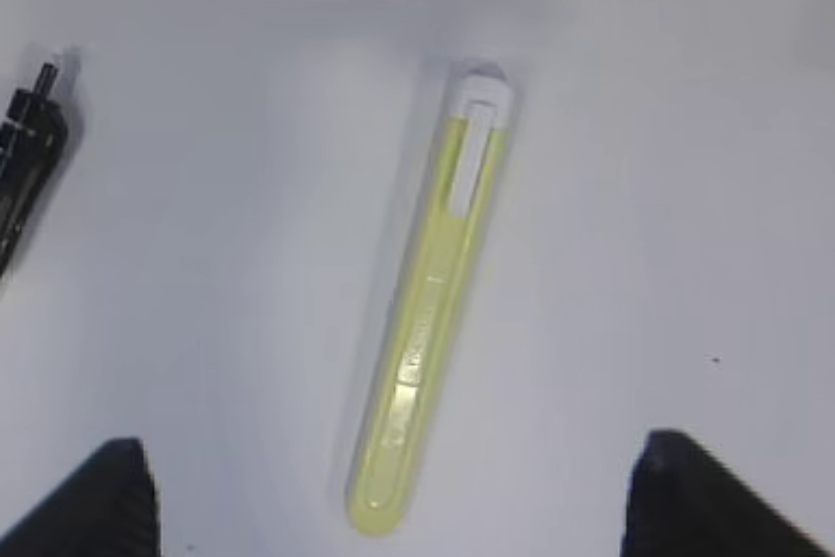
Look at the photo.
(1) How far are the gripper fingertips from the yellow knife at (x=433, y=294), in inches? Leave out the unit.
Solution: 6.3
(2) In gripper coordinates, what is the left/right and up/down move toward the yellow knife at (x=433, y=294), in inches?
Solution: 0.6 to the right, 2.2 down
